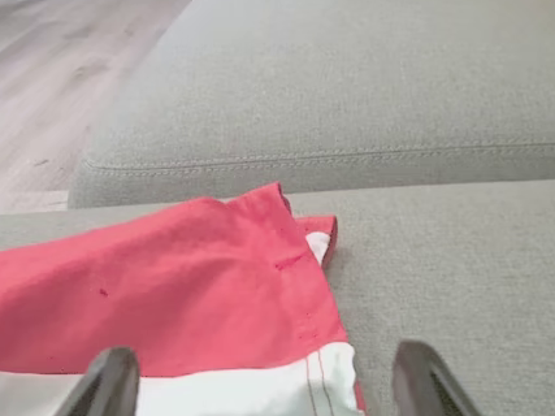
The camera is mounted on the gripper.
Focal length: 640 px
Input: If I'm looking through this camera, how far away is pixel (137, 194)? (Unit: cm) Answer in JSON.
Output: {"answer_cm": 57.3}
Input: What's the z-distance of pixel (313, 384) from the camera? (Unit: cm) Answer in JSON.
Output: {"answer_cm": 20.9}
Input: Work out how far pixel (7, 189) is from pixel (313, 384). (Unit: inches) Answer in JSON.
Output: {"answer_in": 51.1}
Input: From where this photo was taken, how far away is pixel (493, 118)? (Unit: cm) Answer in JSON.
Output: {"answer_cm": 55.1}
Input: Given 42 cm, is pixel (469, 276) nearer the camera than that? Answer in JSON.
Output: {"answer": true}
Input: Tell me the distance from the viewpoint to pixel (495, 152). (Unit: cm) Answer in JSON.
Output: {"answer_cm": 53.8}
